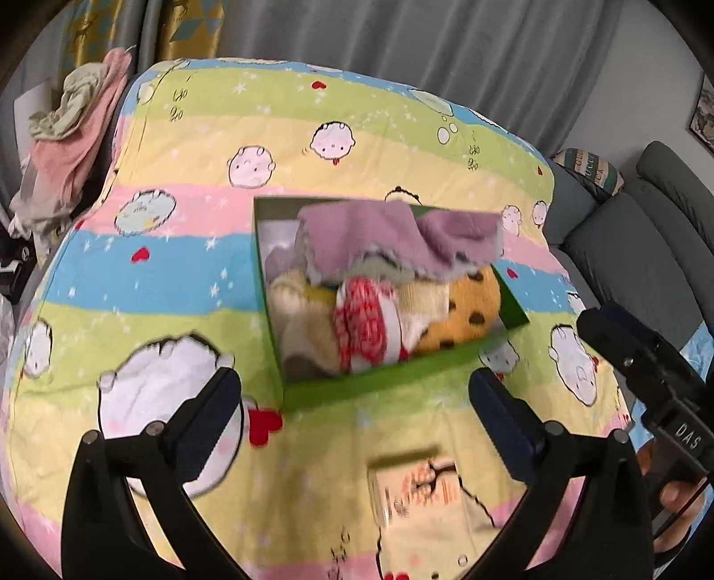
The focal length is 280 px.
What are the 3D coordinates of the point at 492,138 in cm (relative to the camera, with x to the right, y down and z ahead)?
(30.4, -34.7, 49.2)

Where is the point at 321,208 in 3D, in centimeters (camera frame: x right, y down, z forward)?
(-2.9, -6.6, 20.6)

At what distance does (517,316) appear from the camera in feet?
0.916

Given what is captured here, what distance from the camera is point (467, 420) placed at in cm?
24.4

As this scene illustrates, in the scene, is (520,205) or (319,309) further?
(520,205)

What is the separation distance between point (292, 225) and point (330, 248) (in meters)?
0.127

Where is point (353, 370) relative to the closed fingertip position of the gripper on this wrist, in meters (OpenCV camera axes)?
(-0.003, 0.021, 0.059)

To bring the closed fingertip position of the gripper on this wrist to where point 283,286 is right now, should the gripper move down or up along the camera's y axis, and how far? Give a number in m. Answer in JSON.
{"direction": "up", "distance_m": 0.040}

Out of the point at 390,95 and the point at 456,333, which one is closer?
the point at 456,333

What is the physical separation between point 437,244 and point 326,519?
0.806ft

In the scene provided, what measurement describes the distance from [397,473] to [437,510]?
0.053 m

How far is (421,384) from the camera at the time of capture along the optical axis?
0.260 m

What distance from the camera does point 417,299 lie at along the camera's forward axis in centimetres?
24.2

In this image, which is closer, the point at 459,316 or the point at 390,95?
the point at 459,316

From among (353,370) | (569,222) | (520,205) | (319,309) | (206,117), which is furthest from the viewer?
(569,222)

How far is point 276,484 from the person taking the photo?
168 millimetres

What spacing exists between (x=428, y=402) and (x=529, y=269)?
396 mm

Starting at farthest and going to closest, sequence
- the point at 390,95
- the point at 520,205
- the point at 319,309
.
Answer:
1. the point at 520,205
2. the point at 390,95
3. the point at 319,309

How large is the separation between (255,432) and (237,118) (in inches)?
16.81

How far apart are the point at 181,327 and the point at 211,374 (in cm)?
6.0

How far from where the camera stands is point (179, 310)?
23.2cm

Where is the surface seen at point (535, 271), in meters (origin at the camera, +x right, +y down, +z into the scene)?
(0.370, -0.042, 0.486)

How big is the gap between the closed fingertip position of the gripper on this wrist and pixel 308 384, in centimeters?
4.6

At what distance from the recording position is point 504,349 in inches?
12.71

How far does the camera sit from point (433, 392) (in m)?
0.257

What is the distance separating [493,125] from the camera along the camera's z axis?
0.512m

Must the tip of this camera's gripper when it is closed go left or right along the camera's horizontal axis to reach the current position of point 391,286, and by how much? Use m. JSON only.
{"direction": "right", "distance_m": 0.025}
